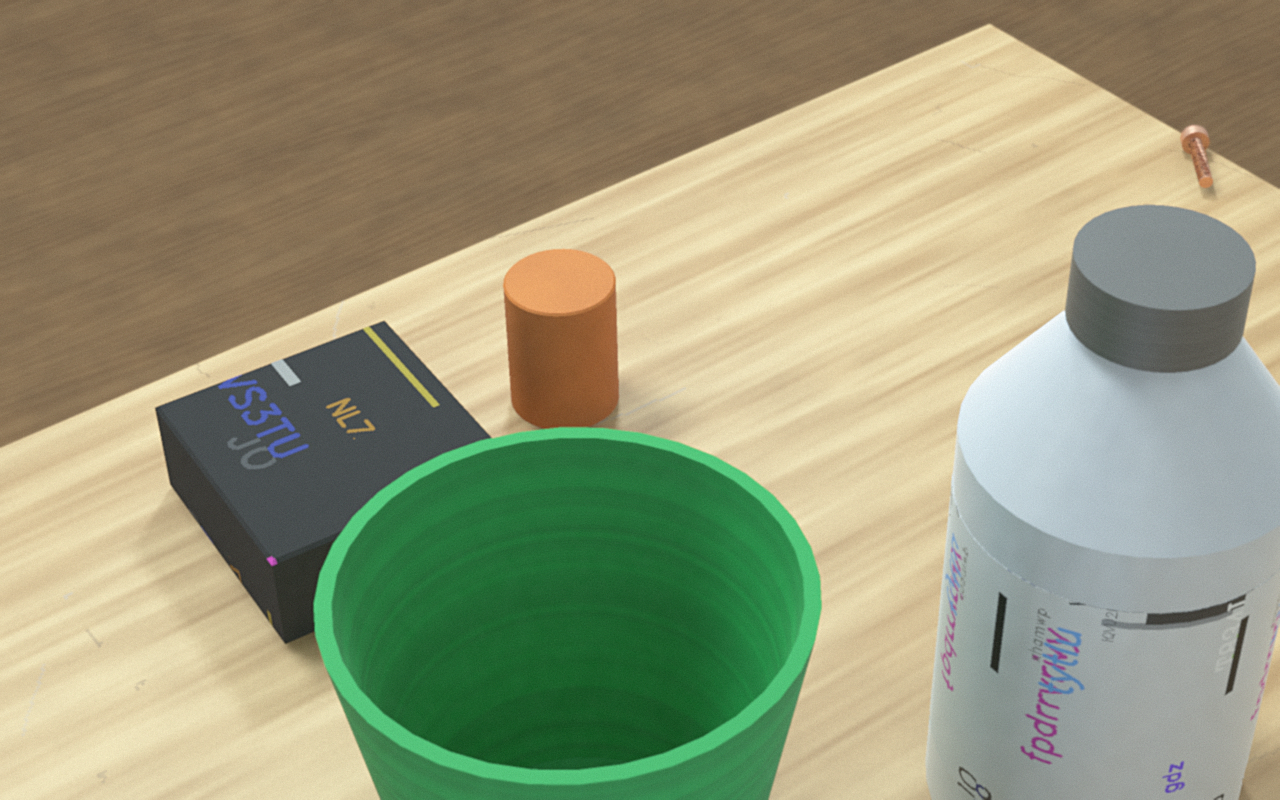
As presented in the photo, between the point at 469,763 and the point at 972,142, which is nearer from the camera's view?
the point at 469,763

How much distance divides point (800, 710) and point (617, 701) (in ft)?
0.146

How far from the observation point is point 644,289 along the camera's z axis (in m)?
0.585

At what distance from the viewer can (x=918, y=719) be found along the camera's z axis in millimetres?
467

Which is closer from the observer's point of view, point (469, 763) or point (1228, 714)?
point (469, 763)

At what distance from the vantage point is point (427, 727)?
42.9 centimetres

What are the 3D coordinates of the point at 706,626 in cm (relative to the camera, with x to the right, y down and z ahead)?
(1.3, 4.3, 42.7)

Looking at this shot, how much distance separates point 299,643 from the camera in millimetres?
487

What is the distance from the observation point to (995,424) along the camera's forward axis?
39.0 centimetres

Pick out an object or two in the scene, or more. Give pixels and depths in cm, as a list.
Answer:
- bottle (1114, 534): 37.4 cm
- box (304, 457): 49.7 cm

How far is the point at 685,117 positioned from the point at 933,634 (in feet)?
6.269

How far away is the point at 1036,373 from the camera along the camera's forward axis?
15.18 inches

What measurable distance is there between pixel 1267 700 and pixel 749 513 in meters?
0.135

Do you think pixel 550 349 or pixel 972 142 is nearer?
pixel 550 349

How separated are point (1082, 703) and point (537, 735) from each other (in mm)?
113

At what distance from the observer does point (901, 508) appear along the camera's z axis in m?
0.518

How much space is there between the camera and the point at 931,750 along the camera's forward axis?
1.465 feet

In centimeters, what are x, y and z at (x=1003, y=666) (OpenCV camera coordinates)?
(6.6, 4.8, 40.4)
